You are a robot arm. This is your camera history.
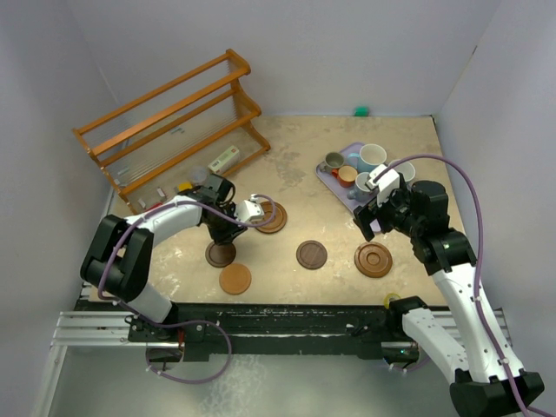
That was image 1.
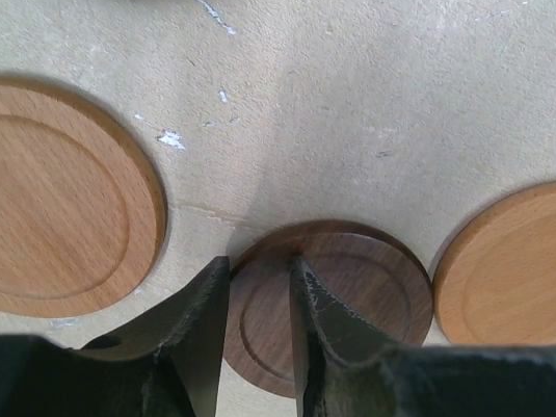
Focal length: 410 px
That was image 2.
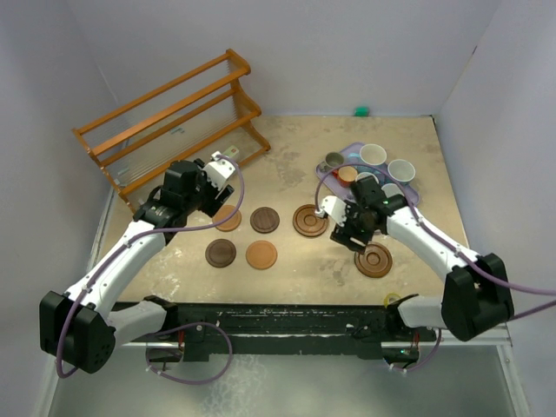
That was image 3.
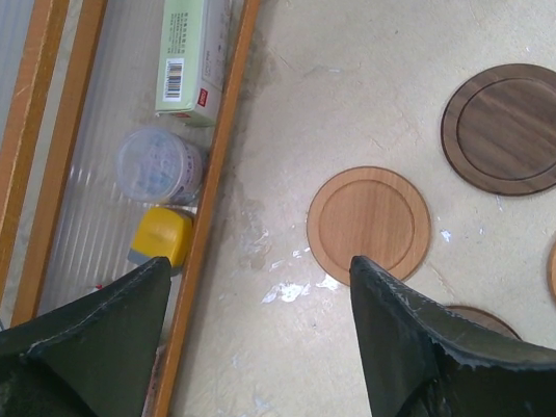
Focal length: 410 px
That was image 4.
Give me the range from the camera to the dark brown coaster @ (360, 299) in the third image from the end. Approximately 162 mm.
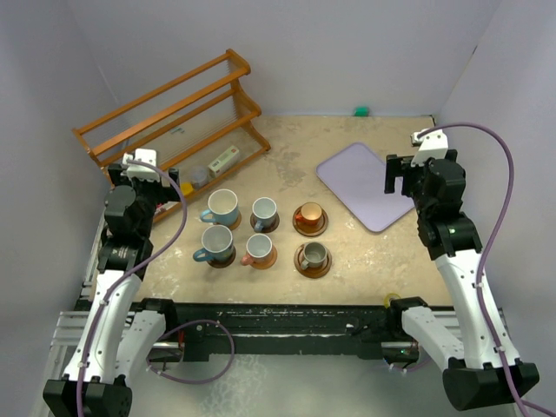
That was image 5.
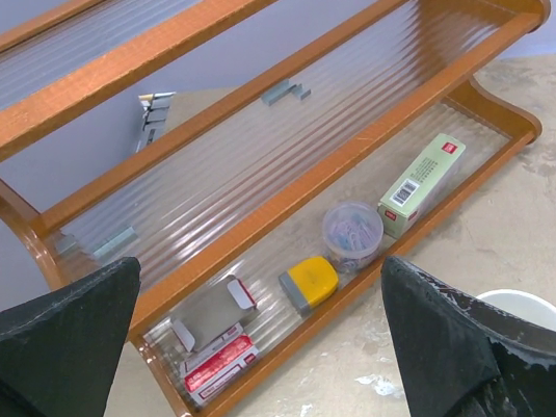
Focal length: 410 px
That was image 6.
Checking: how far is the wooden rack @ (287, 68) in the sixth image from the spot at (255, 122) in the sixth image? My estimate is 70 mm.
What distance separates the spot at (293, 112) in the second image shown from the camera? Roughly 131 mm.
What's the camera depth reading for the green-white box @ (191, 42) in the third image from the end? About 295 mm.
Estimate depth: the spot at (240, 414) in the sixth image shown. Depth: 374 mm.
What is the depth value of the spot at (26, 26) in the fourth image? I'd estimate 223 mm.
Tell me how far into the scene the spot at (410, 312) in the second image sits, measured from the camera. Estimated at 165 mm.
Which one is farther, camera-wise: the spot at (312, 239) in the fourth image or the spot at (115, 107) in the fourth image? the spot at (115, 107) in the fourth image
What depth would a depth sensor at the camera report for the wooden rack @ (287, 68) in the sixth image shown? Depth: 391 mm.
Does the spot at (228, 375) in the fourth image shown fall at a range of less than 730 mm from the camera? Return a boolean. true
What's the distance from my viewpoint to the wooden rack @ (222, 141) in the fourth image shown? It's about 318 mm away.
